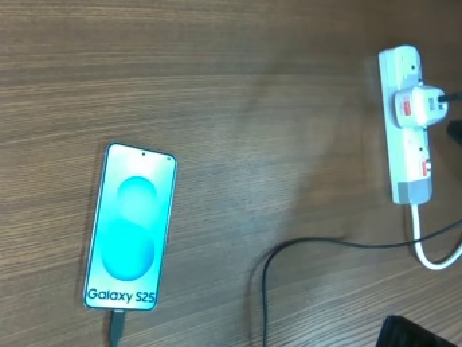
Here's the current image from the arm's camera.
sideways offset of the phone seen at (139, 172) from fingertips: 2.9 cm to the left
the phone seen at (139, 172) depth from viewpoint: 39.5 cm
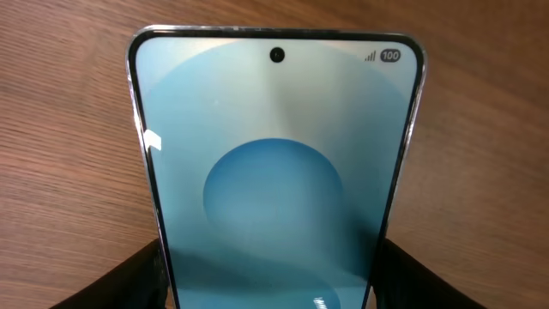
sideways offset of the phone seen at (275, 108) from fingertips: 0.1 cm to the right
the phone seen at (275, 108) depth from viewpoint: 6.9 cm
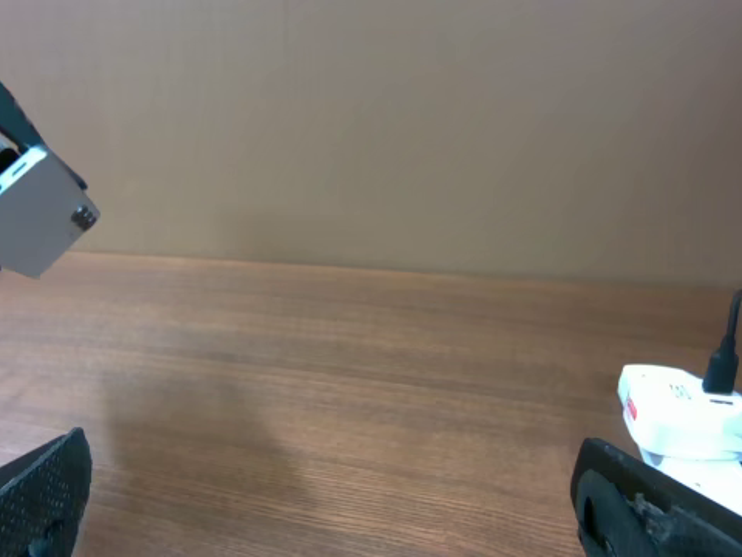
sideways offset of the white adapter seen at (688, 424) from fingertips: 20.8 cm to the right
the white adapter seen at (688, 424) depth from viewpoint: 29.2 cm
